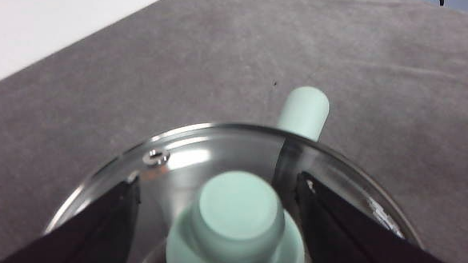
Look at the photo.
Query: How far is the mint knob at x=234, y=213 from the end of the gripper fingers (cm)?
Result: 1.1
